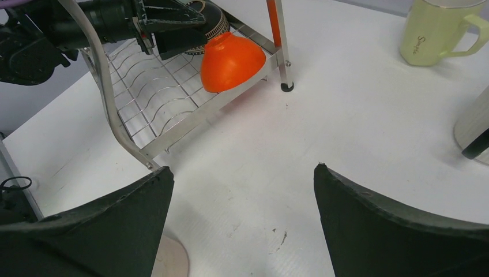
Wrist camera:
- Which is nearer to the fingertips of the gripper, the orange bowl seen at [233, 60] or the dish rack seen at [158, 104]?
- The orange bowl
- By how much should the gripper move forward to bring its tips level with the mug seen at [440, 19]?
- Roughly 0.251 m
